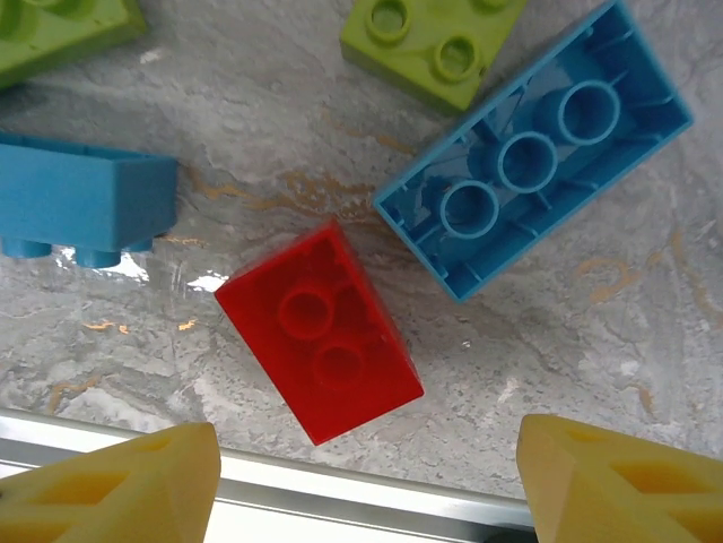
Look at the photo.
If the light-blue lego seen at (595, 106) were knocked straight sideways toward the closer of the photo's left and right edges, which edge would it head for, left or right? Right.
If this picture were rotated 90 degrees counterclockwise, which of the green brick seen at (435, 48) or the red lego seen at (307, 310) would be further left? The green brick.
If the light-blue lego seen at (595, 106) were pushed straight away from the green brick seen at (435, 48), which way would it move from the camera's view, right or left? Right.
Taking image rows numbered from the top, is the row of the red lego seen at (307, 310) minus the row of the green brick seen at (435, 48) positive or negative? Positive.
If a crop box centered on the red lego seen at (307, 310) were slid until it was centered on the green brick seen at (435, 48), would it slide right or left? Right.
